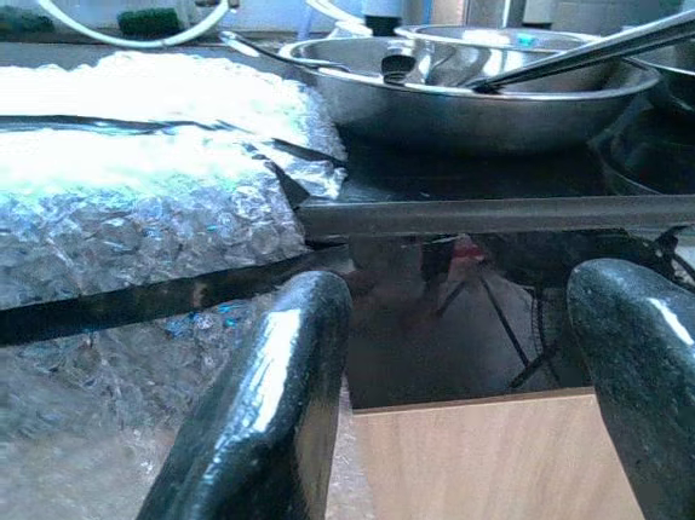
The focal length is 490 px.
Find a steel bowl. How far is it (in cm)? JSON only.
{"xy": [558, 111], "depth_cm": 19.8}
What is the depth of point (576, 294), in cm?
9.5
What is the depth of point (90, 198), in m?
0.142
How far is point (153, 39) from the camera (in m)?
0.538
